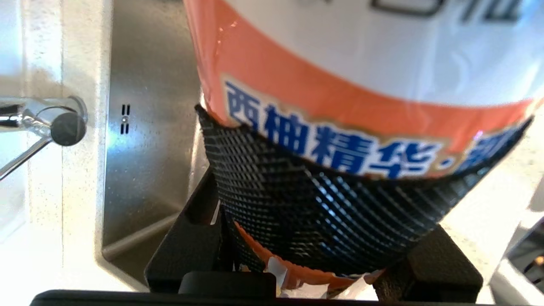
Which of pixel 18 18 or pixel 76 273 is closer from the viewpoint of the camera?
pixel 18 18

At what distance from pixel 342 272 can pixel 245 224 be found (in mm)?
30

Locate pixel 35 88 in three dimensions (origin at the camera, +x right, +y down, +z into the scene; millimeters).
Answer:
(-360, -104, 412)

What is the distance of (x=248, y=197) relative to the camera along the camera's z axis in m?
0.069

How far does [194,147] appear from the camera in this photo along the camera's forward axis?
1.963 ft

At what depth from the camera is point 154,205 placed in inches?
21.85

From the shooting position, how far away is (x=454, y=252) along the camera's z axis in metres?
0.080

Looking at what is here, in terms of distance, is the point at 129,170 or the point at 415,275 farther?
the point at 129,170

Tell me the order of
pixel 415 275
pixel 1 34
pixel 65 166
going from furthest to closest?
pixel 65 166
pixel 1 34
pixel 415 275

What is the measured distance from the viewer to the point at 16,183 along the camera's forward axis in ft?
1.429

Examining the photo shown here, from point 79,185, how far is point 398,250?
1.807 feet

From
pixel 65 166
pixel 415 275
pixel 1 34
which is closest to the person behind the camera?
pixel 415 275

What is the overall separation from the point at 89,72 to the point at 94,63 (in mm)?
17

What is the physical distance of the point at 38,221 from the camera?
0.480m

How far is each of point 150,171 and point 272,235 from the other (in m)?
0.507

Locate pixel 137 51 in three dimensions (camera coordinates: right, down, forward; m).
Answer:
(-0.213, -0.164, 0.427)

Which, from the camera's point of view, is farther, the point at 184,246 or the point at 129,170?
the point at 129,170

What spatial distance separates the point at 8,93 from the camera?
38.9 centimetres

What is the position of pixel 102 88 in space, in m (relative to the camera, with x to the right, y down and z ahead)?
(-0.261, -0.104, 0.418)

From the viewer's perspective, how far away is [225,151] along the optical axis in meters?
0.066

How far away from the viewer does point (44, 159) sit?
0.457 metres
